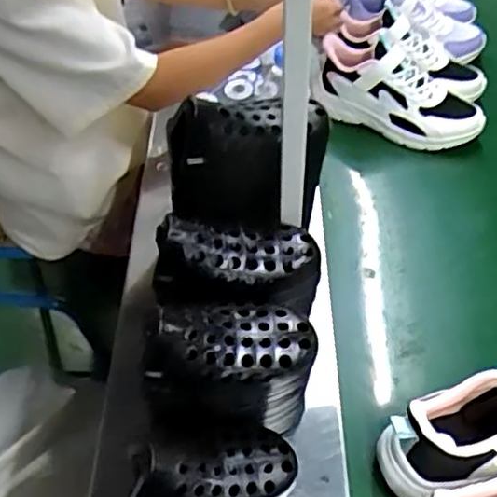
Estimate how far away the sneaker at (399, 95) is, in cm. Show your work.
Edge pixels: (322, 63), (485, 127)
Physical span across the view ~ 26.2 cm
Span in the image = sqrt((485 - 322)**2 + (127 - 63)**2) = 175 px
Focal length ~ 640 px
Depth = focal length * physical span / span in the image = 640 * 26.2 / 175 = 95.8 cm
